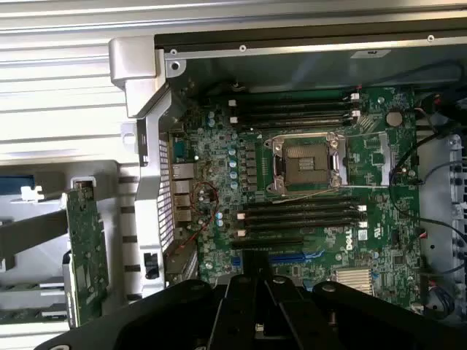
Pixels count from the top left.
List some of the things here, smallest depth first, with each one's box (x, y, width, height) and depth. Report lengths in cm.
1. green expansion card: [63, 187, 46, 140], 31.8 cm
2. black cable: [388, 128, 79, 115], 35.5 cm
3. black memory slot: [239, 110, 111, 12], 35.5 cm
4. black memory slot: [240, 100, 115, 12], 35.7 cm
5. black memory slot: [239, 114, 111, 11], 35.8 cm
6. black memory slot: [241, 120, 110, 10], 35.9 cm
7. black cable: [432, 286, 23, 29], 36.0 cm
8. green expansion card: [170, 88, 250, 220], 36.1 cm
9. black memory slot: [231, 237, 73, 12], 36.1 cm
10. black memory slot: [242, 202, 117, 15], 36.2 cm
11. black memory slot: [243, 196, 118, 14], 36.2 cm
12. black memory slot: [244, 210, 118, 18], 36.2 cm
13. black memory slot: [246, 217, 113, 17], 36.3 cm

